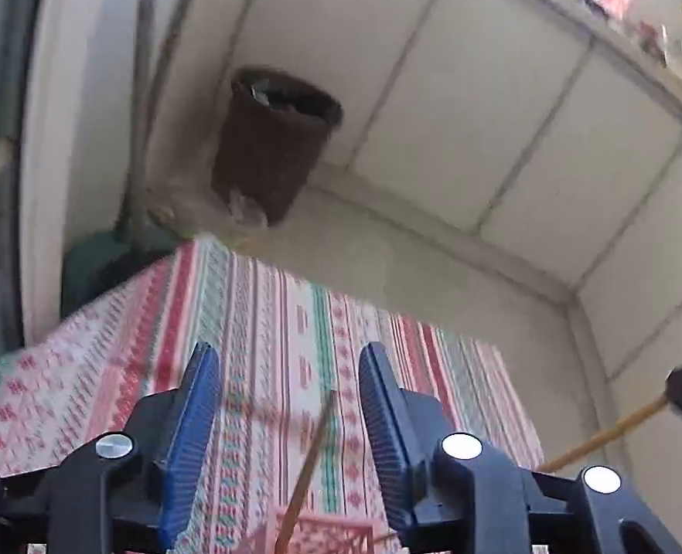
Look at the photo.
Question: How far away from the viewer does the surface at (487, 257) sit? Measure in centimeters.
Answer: Approximately 135.2 centimeters.

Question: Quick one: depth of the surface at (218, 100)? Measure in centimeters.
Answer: Approximately 113.5 centimeters.

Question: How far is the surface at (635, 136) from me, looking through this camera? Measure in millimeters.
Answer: Approximately 1059 millimeters.

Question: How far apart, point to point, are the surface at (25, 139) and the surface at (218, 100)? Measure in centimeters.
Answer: Approximately 95.5 centimeters.

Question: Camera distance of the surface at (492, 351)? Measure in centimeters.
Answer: Approximately 65.3 centimeters.

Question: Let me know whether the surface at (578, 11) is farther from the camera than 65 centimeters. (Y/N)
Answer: Y.

